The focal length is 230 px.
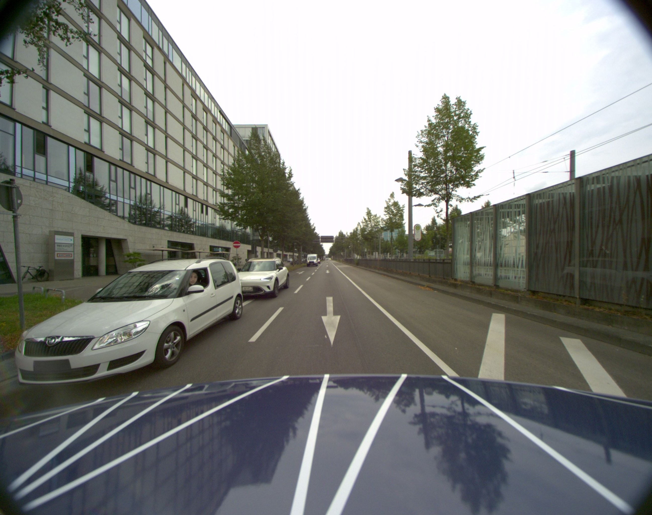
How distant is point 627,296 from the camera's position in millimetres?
4057

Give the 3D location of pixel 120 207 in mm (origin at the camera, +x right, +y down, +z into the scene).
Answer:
(-20030, -5085, 22138)

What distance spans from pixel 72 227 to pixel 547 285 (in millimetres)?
27035

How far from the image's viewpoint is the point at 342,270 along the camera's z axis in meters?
27.3

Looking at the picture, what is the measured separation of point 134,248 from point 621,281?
30397 mm

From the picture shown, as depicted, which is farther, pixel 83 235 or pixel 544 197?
pixel 83 235

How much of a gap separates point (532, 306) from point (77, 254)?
87.8 ft

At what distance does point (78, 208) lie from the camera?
17395 millimetres

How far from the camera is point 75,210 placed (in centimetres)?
1722

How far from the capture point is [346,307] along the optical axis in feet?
25.0

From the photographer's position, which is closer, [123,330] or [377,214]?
[123,330]

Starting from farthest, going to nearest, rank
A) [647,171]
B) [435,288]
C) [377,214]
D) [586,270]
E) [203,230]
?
[203,230] > [377,214] > [435,288] > [586,270] > [647,171]

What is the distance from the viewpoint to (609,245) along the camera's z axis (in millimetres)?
4398

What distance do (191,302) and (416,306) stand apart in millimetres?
6340

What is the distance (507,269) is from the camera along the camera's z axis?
671cm

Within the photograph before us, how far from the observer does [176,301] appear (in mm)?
3799

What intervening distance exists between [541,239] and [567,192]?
120 centimetres

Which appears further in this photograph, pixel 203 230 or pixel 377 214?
pixel 203 230

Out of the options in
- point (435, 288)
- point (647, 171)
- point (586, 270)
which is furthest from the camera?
point (435, 288)

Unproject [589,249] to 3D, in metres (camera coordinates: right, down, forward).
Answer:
(5.40, -0.22, 4.72)

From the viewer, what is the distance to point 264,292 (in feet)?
28.2

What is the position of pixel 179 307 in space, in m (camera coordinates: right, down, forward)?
(-2.43, 0.78, 3.75)

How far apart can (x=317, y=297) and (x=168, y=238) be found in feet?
85.3
